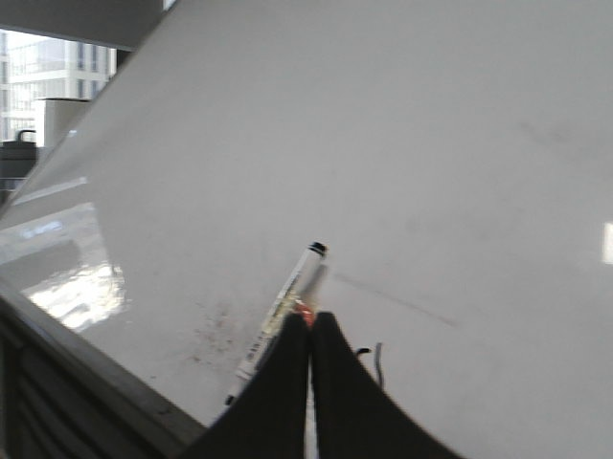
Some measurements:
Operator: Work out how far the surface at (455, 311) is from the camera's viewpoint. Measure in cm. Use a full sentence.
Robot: The distance from the camera to the surface at (455, 311) is 31.7cm.
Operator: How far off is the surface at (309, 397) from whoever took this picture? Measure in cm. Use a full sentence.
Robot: Relative to the camera, the surface at (309, 397) sits at a depth of 15.6cm.
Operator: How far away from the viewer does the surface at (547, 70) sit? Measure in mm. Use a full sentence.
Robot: The surface at (547, 70) appears at a camera distance of 383mm.
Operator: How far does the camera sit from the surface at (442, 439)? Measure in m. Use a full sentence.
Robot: In camera coordinates, the surface at (442, 439) has a depth of 0.280m.
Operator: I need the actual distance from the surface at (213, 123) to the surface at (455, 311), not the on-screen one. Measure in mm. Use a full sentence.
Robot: The direct distance between the surface at (213, 123) and the surface at (455, 311) works out to 426mm.
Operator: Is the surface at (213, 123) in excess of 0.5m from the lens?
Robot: Yes.
